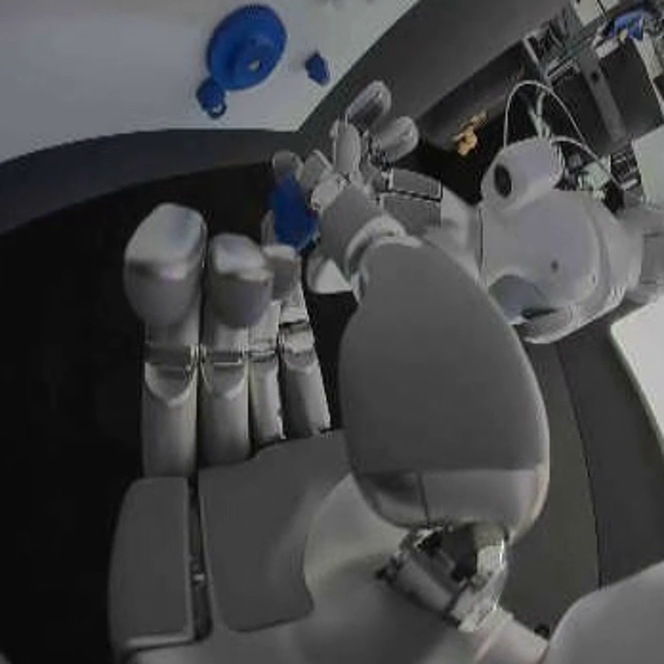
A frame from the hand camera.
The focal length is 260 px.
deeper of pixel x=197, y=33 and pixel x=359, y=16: Pixel x=359, y=16
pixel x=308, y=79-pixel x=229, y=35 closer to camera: Pixel x=229, y=35
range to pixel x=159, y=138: 166 mm
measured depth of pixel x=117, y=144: 137 mm
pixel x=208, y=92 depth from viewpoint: 141 mm
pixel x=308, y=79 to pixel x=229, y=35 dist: 124 mm
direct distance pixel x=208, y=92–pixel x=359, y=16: 146 mm
